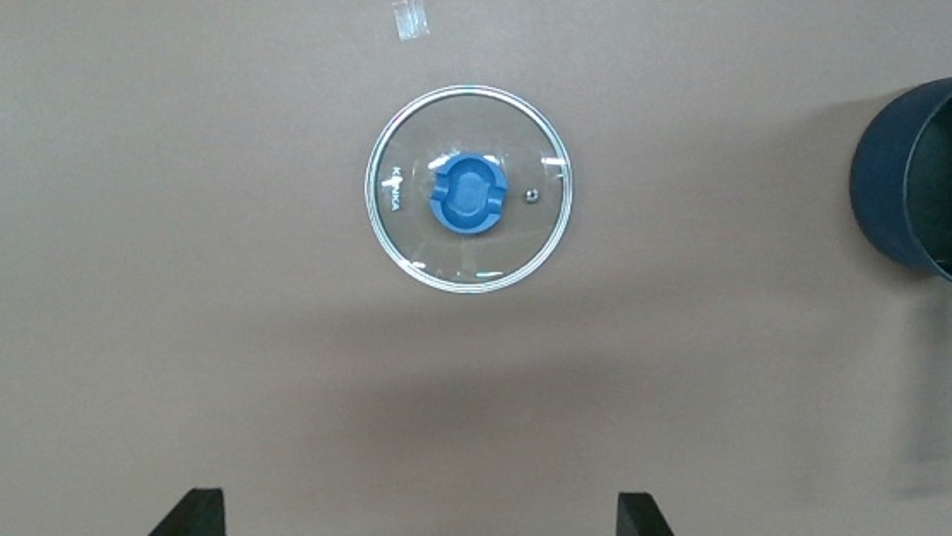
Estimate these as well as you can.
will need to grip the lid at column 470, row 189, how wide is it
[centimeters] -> The span of the lid at column 470, row 189 from edge to edge is 17.0 cm.
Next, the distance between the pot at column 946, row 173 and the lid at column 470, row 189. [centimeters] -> The 3D distance between the pot at column 946, row 173 and the lid at column 470, row 189 comes to 39.2 cm.
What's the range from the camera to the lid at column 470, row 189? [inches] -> Relative to the camera, the lid at column 470, row 189 sits at a depth of 20.1 in.
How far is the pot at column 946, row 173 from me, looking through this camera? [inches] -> Relative to the camera, the pot at column 946, row 173 sits at a depth of 21.2 in.
